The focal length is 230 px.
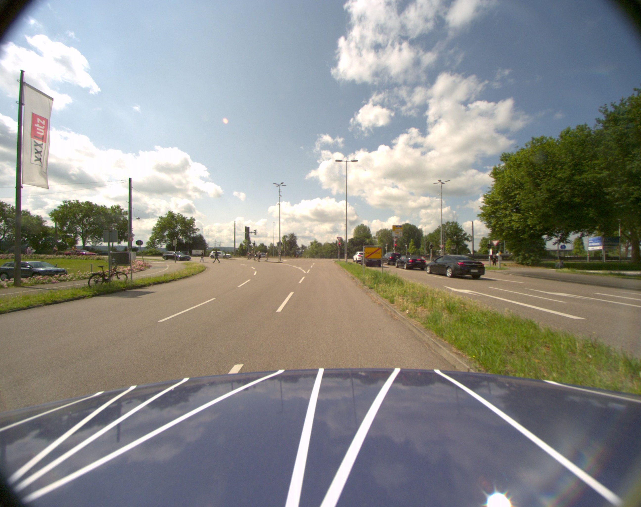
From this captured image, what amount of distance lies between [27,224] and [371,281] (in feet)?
363

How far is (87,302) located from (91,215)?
87.8 m

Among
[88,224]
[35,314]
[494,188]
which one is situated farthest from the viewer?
[88,224]

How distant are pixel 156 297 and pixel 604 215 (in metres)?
28.4

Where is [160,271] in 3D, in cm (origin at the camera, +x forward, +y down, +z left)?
(2004, 137, 1433)

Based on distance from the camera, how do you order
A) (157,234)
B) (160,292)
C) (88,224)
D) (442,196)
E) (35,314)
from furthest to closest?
(88,224)
(157,234)
(442,196)
(160,292)
(35,314)

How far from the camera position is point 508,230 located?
31.1 meters

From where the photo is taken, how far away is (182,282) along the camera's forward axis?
14.8 metres

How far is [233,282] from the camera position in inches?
544

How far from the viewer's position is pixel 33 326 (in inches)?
231

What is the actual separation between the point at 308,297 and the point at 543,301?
807 centimetres

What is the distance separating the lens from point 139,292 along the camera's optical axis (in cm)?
1101

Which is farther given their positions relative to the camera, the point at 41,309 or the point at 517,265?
the point at 517,265

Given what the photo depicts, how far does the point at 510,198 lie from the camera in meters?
31.4

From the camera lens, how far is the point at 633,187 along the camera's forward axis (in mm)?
11268

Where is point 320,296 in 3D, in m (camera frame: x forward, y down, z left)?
(8.76, 1.59, 0.05)

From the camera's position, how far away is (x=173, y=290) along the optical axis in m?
11.4

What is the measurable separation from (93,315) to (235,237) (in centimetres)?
7290

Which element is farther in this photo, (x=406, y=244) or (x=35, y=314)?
(x=406, y=244)

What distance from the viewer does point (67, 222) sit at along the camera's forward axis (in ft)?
217

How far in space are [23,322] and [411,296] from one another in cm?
1129

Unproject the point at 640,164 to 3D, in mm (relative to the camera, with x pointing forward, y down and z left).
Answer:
(11020, -4481, -15612)

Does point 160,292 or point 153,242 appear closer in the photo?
point 160,292
